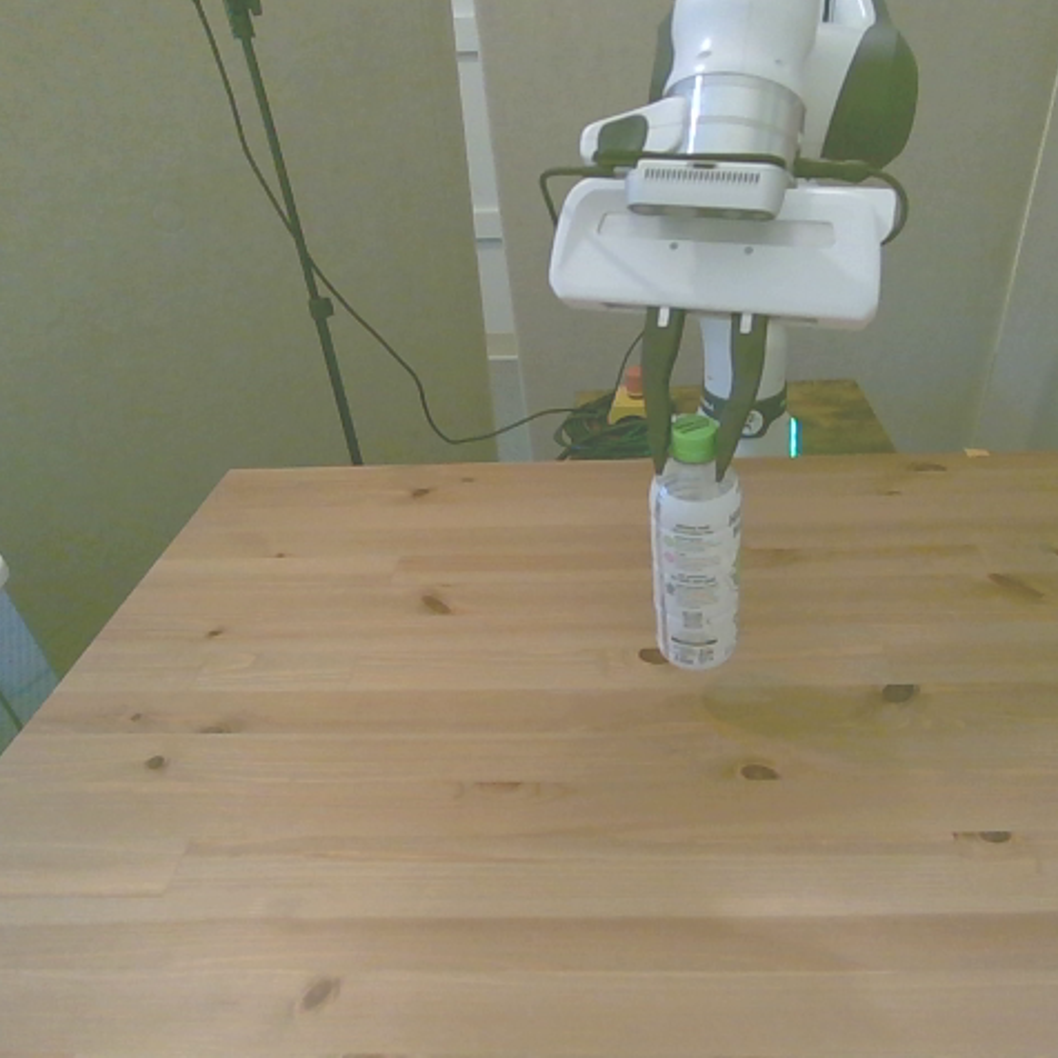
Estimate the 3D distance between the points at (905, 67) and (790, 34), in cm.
11.9
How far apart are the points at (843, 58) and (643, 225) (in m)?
0.186
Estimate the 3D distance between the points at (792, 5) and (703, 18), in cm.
5.1
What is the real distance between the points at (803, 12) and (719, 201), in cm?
11.4
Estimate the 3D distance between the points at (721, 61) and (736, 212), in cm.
8.2
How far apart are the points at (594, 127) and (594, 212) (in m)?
0.048
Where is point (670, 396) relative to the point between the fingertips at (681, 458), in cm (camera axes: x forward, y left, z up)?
-0.2, 0.7, 3.8
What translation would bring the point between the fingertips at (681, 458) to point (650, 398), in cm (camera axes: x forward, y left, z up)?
-0.6, 2.0, 3.6
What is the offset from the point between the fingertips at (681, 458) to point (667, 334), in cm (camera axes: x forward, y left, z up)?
-0.9, 0.9, 7.6
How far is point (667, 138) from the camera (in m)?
0.507
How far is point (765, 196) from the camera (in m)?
0.513
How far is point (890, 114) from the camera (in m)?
0.578
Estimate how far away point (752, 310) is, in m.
0.521
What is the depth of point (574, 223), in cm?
54.0
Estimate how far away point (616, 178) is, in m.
0.528
